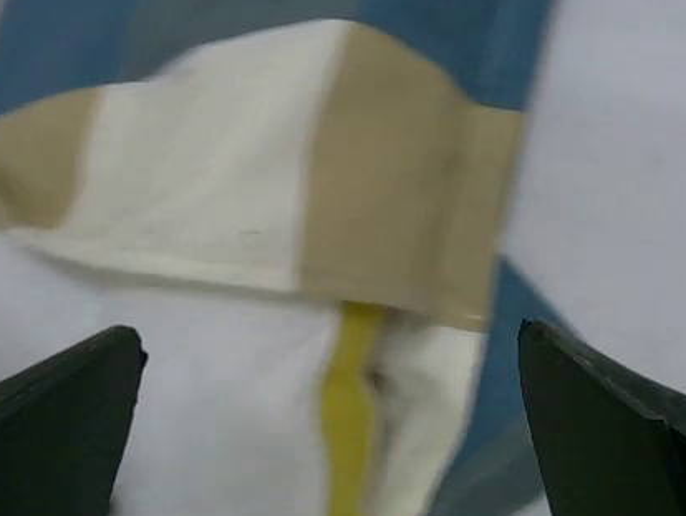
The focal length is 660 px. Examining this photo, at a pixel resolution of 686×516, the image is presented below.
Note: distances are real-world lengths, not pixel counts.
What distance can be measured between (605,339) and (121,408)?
18.5 centimetres

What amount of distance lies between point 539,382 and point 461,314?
147 millimetres

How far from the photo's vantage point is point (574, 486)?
4.42 inches

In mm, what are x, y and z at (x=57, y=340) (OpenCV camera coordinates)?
(-148, 43, 339)

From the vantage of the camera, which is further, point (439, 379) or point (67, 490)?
point (439, 379)

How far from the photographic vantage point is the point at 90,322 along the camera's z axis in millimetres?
335

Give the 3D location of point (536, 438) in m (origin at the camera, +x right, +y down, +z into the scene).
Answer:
(0.041, 0.038, 0.136)

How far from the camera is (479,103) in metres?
0.307

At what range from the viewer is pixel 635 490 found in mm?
87

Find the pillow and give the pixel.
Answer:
(183, 496)

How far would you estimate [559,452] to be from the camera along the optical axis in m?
0.120

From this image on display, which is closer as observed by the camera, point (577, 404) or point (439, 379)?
point (577, 404)

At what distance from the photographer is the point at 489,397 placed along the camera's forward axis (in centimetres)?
26.7

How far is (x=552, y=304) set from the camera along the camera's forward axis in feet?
0.865

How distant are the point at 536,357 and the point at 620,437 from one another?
42 millimetres

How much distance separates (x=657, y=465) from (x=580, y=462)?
29mm

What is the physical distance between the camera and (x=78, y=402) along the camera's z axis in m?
0.116

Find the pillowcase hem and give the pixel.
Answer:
(315, 180)
